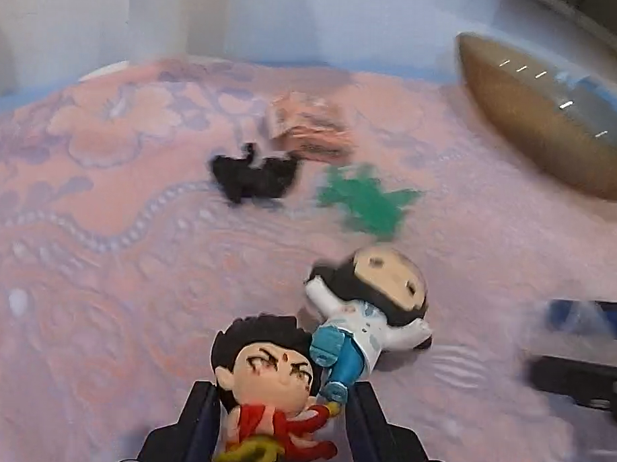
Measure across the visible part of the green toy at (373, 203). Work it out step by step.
Actual size ≈ 4.7 cm
Endpoints: (326, 178), (402, 218)
Size in pixels = sqrt((402 - 326)^2 + (218 - 178)^2) = 86 px
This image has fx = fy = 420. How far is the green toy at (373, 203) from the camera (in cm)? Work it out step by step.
Distance from the camera = focal length * actual size / size in pixels = 420 * 4.7 / 86 = 23.0 cm
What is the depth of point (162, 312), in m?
0.162
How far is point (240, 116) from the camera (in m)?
0.247
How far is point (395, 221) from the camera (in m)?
0.214
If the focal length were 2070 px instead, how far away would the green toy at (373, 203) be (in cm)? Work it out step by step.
Distance from the camera = focal length * actual size / size in pixels = 2070 * 4.7 / 86 = 113.1 cm
